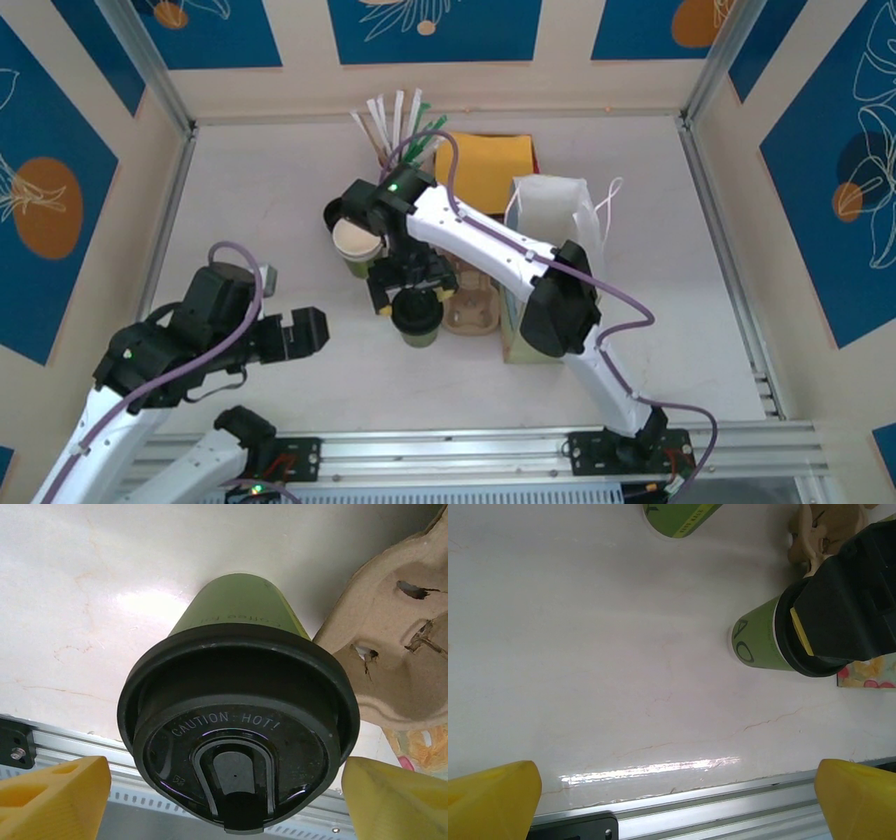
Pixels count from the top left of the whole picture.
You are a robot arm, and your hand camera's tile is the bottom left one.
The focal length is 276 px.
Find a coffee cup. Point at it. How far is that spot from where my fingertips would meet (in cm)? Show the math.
Where the fingertips would meet: pixel (226, 770), depth ≈ 9.4 cm
Coffee cup: pixel (237, 728), depth ≈ 8.2 cm
Forward = object depth - fingertip depth = 8.2 - 9.4 = -1.2 cm
Right of the fingertips ≈ 0.3 cm
Down from the fingertips ≈ -1.7 cm
Total distance = √(forward² + right² + down²) = √((-1.2)² + 0.3² + (-1.7)²) = 2.1 cm
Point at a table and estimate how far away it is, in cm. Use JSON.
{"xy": [70, 581], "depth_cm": 18.4}
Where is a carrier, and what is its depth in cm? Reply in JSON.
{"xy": [388, 629], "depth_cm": 18.1}
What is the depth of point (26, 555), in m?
0.175
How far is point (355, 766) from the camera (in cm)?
8.6
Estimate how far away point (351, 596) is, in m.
0.129
